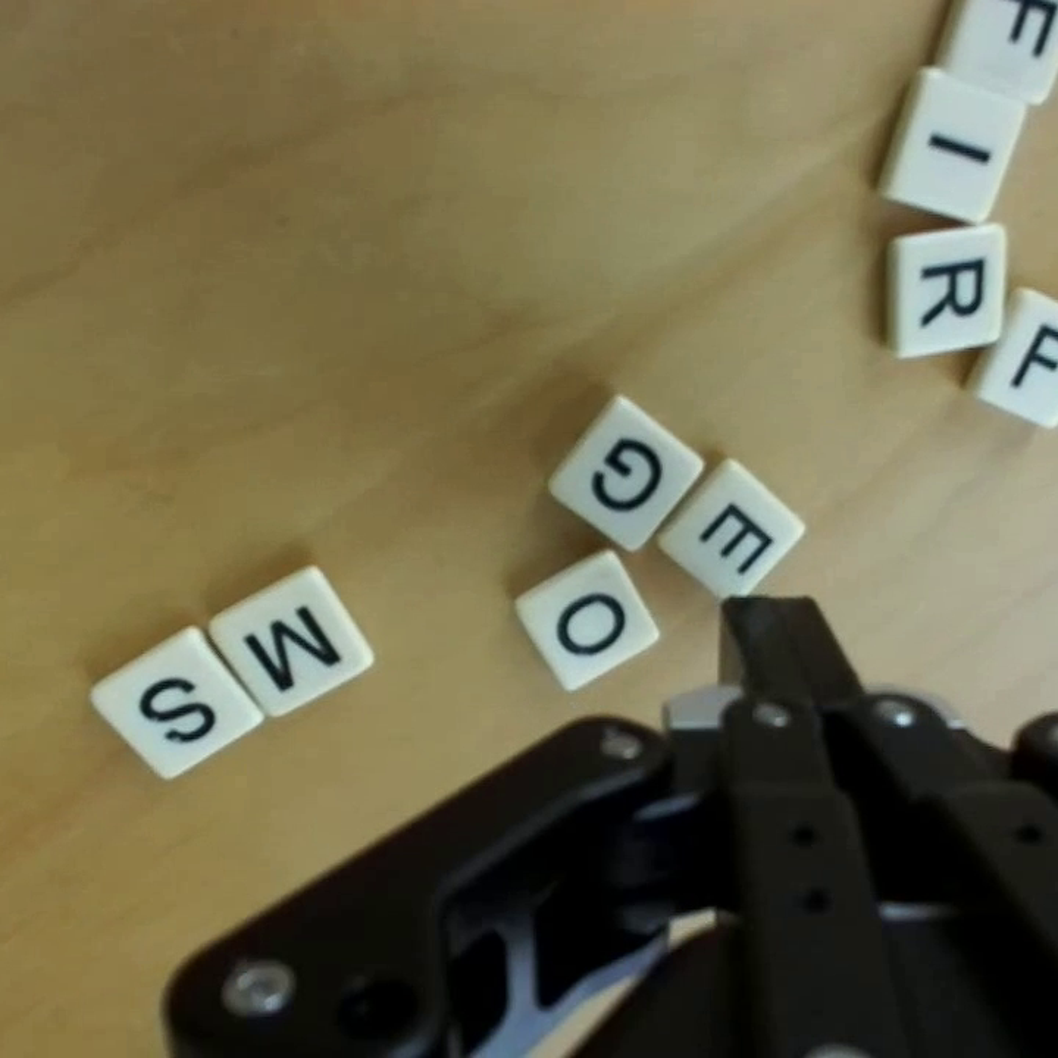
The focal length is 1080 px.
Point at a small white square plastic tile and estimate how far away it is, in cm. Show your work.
Pixel: (291, 641)
Edges: (237, 674), (347, 609)
Span in the image = √((347 − 237)² + (674 − 609)²) = 128 px
Physical span ≈ 1.9 cm
Depth = focal length × physical span / span in the image = 1080 × 1.9 / 128 = 16.0 cm
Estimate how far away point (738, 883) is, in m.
0.091
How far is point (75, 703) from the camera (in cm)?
16.3
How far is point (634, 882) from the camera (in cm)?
12.3
